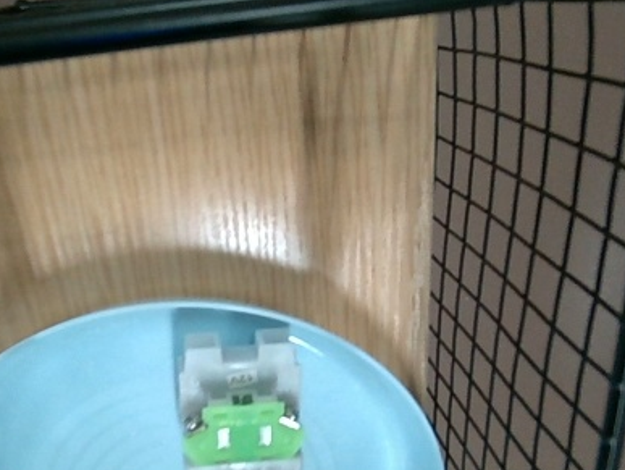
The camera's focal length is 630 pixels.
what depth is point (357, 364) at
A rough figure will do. The estimated depth of point (357, 364) from the camera is 198 millimetres.
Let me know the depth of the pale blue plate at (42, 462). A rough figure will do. From where the picture was taken, the pale blue plate at (42, 462) is about 208 millimetres away.
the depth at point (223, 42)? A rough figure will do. The distance between the lens and point (223, 42) is 175 millimetres.
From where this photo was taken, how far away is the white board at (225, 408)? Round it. This image doesn't seem to have a white board in it.
